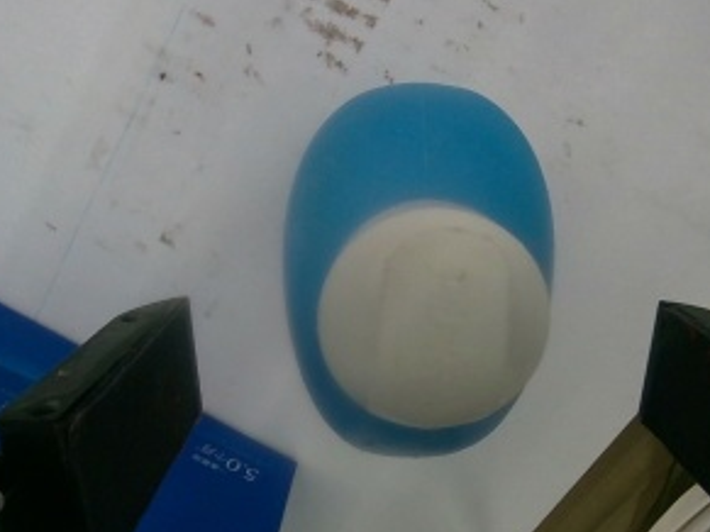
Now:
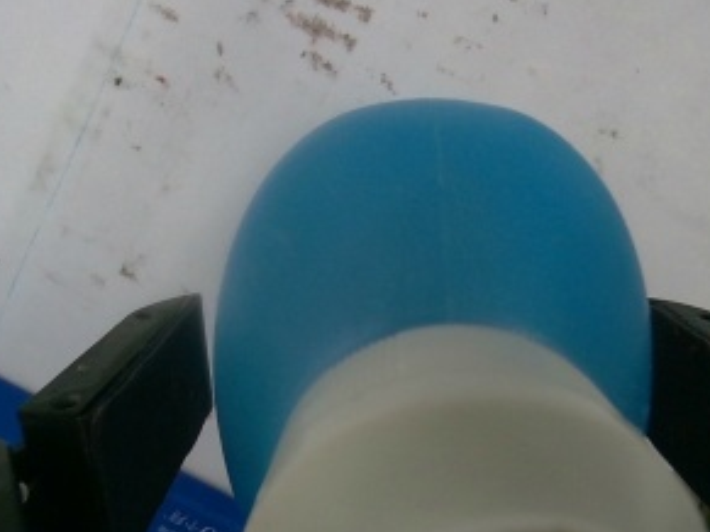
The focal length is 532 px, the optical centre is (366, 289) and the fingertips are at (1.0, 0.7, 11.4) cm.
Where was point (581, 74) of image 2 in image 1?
[552, 72]
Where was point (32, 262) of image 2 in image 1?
[85, 230]
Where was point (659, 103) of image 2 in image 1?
[618, 97]
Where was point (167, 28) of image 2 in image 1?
[205, 31]
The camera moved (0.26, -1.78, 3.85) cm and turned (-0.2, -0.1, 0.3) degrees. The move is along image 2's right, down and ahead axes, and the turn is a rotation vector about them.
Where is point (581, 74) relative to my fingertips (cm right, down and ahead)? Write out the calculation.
In image 1: (552, 72)
Lens distortion: small
Corrected for the turn = (552, 72) rotated by (0.2, 0.1, -0.3) degrees = (552, 69)
Disparity in x = 552 − 581 = -29 px
Pixels from centre = 552 − 366 = 186 px
Depth = (focal length × move right − pixels from centre × move ahead) / disparity = (532 × 0.26 − 186 × 3.85) / (-29) = (138.32 − 716.1) / (-29) = -577.78 / (-29) = 19.9 cm
Right of the camera = (x − centre x) × depth / focal length = (581 − 366) × 19.9 / 532 = 8.0 cm
Down from the camera = (y − centre y) × depth / focal length = (74 − 289) × 19.9 / 532 = -8.0 cm
From the fingertips = (right, down, depth) − fingertips = (8.0, -8.0, 19.9) − (1.0, 0.7, 11.4) = (7.0, -8.7, 8.5) cm
If I closed now, would that point be between the fingertips? no
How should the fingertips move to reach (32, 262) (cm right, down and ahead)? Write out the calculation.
In image 1: (85, 230)
Lens distortion: small
Corrected for the turn = (85, 230) rotated by (0.2, 0.1, -0.3) degrees = (86, 230)
Disparity in x = 86 − 32 = 54 px
Pixels from centre = 86 − 366 = -280 px
Depth = (focal length × move right − pixels from centre × move ahead) / disparity = (532 × 0.26 − (-280) × 3.85) / 54 = (138.32 − (-1078)) / 54 = 1216.32 / 54 = 22.5 cm
Right of the camera = (x − centre x) × depth / focal length = (32 − 366) × 22.5 / 532 = -14.1 cm
Down from the camera = (y − centre y) × depth / focal length = (262 − 289) × 22.5 / 532 = -1.1 cm
From the fingertips = (right, down, depth) − fingertips = (-14.1, -1.1, 22.5) − (1.0, 0.7, 11.4) = (-15.1, -1.8, 11.1) cm
If I closed now, would that point be between the fingertips? no
